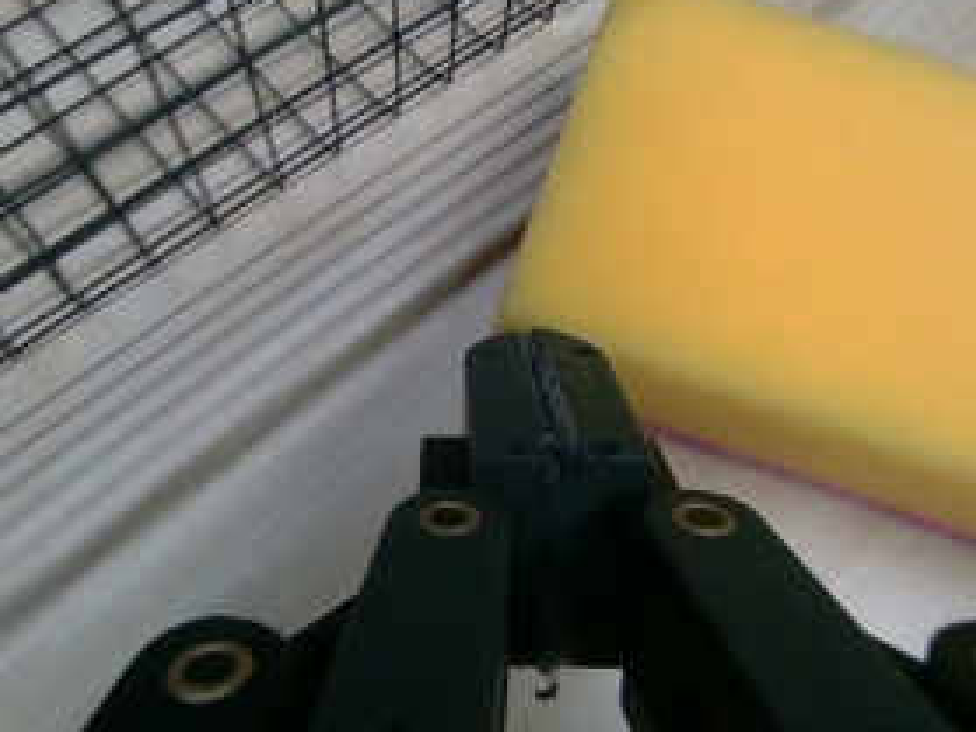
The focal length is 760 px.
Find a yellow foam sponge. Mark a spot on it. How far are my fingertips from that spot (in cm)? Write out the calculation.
Where the fingertips would meet: pixel (526, 394), depth ≈ 11.4 cm
Yellow foam sponge: pixel (865, 246), depth ≈ 11.3 cm
Ahead = object depth - fingertip depth = 11.3 - 11.4 = -0.1 cm
Right of the fingertips ≈ 5.1 cm
Down from the fingertips ≈ -2.2 cm
Total distance = √(ahead² + right² + down²) = √((-0.1)² + 5.1² + (-2.2)²) = 5.6 cm
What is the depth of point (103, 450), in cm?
12.5
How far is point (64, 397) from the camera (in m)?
0.128
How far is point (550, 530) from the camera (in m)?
0.076
